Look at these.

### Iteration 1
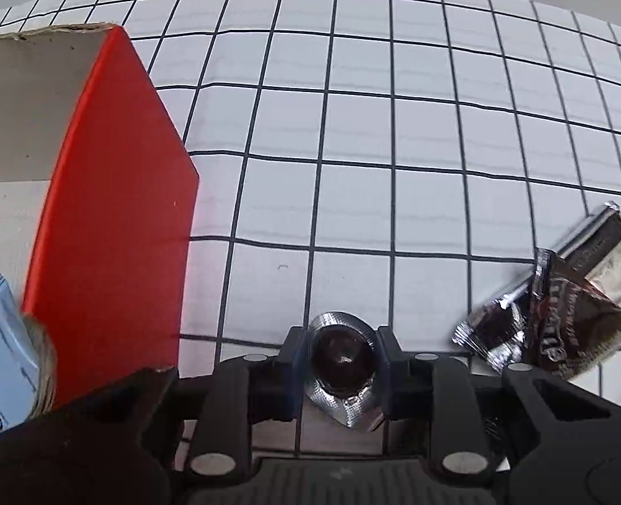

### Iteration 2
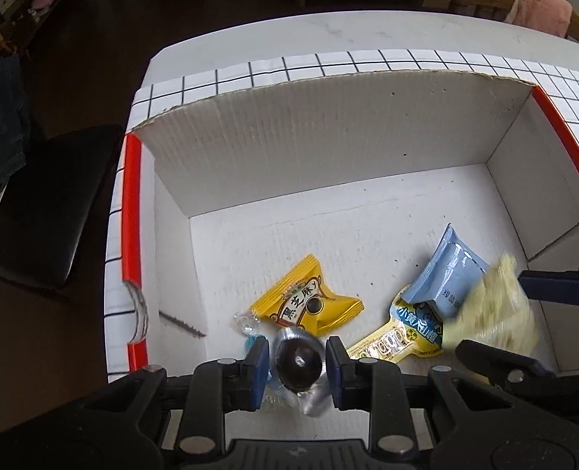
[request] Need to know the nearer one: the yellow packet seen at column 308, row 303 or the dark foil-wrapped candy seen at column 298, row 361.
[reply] The dark foil-wrapped candy.
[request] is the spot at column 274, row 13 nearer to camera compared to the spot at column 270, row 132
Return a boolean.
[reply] False
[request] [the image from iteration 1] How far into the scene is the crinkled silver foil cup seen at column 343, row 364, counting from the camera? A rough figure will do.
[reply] ~6 inches.
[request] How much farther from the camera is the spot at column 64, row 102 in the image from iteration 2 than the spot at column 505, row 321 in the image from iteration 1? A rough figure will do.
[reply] 51 inches.
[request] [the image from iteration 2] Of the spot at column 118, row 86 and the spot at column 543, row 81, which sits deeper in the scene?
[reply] The spot at column 118, row 86.
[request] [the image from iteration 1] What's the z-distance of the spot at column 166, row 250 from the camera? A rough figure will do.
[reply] ~7 inches.
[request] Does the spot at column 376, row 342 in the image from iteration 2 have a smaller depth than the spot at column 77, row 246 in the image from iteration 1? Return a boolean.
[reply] False
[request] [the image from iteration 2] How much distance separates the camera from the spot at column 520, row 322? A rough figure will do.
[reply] ~6 inches.
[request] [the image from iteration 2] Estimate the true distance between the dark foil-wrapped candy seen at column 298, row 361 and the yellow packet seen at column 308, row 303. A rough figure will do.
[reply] ~3 inches.
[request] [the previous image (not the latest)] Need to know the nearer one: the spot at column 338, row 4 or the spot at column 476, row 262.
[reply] The spot at column 476, row 262.
